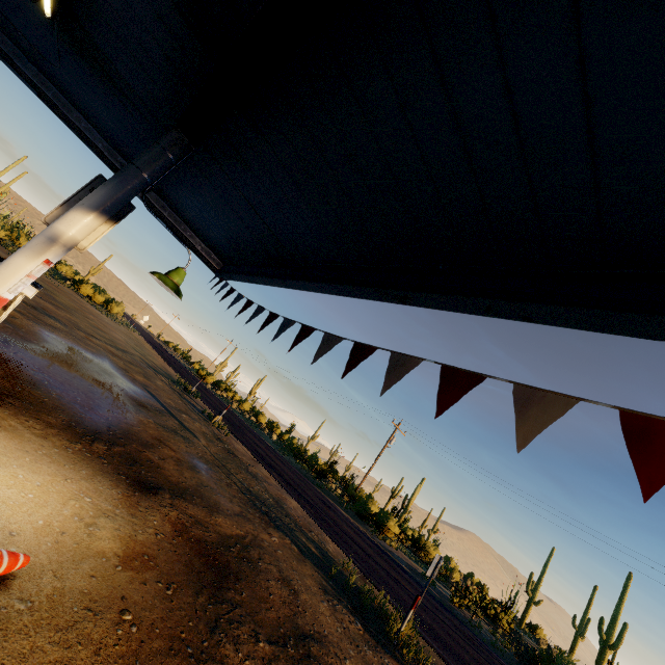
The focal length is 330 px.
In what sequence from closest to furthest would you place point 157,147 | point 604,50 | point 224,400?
point 604,50 → point 157,147 → point 224,400

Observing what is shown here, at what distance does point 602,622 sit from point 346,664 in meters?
39.5

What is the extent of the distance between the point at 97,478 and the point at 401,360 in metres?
4.84

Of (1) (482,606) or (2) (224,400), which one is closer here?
(1) (482,606)

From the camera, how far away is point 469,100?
1.92m

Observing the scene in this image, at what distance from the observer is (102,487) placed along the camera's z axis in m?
4.64

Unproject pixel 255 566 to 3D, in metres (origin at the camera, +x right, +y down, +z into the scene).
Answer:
(-1.29, 3.91, 5.55)

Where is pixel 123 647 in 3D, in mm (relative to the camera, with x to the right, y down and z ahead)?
(-1748, 2632, 2775)

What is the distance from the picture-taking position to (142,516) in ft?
15.2

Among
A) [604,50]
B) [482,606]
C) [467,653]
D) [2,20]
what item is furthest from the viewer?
[482,606]

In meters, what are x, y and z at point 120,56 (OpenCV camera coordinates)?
(-2.43, -3.16, 3.80)

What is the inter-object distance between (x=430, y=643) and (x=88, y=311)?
101 feet

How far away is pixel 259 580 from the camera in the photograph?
5.23 meters

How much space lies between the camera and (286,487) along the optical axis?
13898mm

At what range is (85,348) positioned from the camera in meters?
12.4

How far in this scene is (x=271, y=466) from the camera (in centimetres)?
1695

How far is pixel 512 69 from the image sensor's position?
168 cm

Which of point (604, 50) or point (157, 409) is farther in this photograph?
point (157, 409)

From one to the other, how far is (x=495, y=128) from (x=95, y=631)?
472 cm

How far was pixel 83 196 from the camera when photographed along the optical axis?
367cm

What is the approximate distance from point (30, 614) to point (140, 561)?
142 centimetres

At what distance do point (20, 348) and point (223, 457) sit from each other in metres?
6.49
